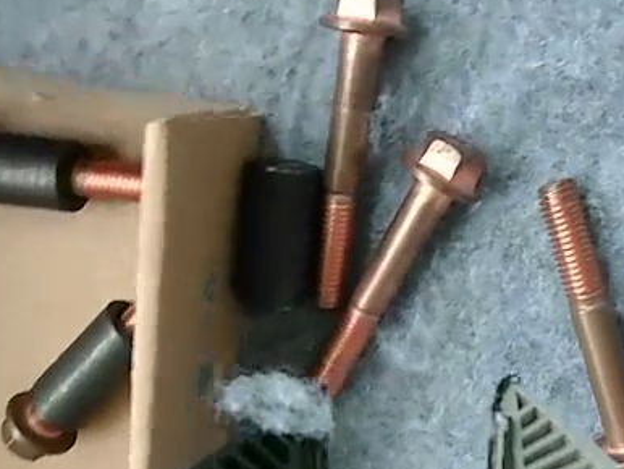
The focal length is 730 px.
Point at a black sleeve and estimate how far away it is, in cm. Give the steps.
Location: (277, 233)
Edge pixels: (271, 313), (284, 159)
Size in the image = √((284 - 271)² + (313 - 159)²) = 155 px
Real size ≈ 3.7 cm
Depth = focal length × real size / size in the image = 730 × 3.7 / 155 = 17.4 cm
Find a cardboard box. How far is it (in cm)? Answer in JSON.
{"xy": [183, 283], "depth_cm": 15.2}
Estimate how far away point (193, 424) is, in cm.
17.2
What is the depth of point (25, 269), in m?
0.20
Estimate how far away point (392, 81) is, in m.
0.17
